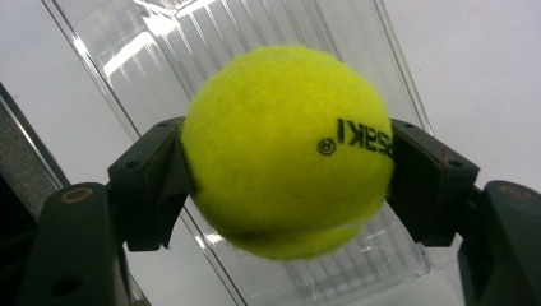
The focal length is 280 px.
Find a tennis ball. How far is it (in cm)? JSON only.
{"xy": [286, 137], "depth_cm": 7.2}
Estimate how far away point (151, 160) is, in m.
0.08
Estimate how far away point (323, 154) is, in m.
0.07
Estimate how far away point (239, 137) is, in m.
0.07
